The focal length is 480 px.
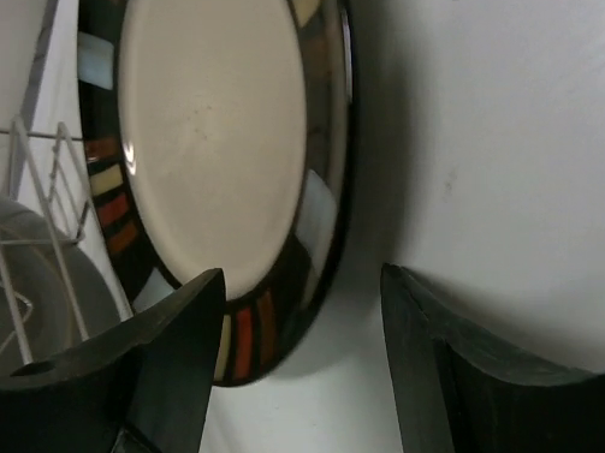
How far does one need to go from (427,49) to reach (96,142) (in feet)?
0.709

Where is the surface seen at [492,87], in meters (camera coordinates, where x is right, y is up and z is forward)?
(0.046, 0.034, 0.113)

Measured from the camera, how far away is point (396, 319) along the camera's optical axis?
11.8cm

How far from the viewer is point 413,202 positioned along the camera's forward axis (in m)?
0.136

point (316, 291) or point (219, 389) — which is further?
point (219, 389)

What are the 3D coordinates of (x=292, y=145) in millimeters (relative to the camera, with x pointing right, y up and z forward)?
(-3, 27, 158)

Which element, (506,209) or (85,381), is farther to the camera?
(506,209)

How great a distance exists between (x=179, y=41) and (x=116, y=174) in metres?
0.097

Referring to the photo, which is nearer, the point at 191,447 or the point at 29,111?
the point at 191,447

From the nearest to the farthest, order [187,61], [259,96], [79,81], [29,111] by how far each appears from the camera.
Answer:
[259,96], [187,61], [79,81], [29,111]

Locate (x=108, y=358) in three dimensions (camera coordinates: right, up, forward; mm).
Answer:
(-32, -22, 80)

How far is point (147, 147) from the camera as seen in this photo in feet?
0.824

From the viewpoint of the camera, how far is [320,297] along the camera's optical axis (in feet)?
0.456

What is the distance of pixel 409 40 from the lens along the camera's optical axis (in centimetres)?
12.9

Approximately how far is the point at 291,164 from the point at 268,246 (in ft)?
0.114

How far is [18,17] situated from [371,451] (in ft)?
1.526

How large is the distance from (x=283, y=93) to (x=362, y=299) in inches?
2.91

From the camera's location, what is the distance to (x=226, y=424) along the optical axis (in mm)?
246

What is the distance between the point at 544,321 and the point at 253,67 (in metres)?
0.125

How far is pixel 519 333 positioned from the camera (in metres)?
0.118

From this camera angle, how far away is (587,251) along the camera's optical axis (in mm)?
102

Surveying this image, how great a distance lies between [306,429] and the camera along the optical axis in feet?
0.639

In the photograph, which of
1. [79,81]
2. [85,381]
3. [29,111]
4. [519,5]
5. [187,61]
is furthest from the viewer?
[29,111]
